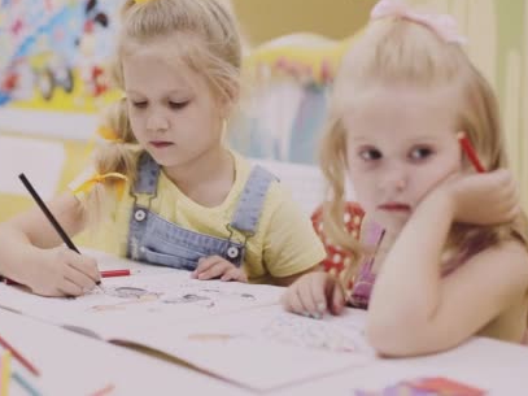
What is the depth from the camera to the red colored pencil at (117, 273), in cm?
120.9
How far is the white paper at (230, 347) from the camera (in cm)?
82.6
